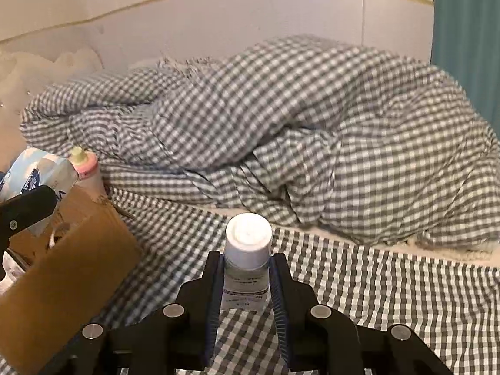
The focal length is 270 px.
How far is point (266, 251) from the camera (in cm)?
11.3
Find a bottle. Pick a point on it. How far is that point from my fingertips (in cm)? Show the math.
Where the fingertips would meet: pixel (249, 265), depth ≈ 12.9 cm
Bottle: pixel (250, 233), depth ≈ 11.3 cm
Ahead = object depth − fingertip depth = 11.3 − 12.9 = -1.6 cm
Right of the fingertips ≈ 0.0 cm
Down from the fingertips ≈ -1.9 cm
Total distance = √(ahead² + right² + down²) = √((-1.6)² + 0.0² + (-1.9)²) = 2.5 cm
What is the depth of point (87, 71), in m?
1.435
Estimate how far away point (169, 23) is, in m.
1.252
